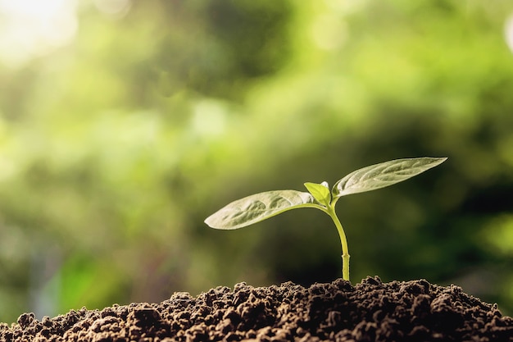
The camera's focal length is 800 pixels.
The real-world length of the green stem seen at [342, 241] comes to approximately 0.02 meters.
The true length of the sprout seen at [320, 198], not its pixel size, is 0.05 meters.
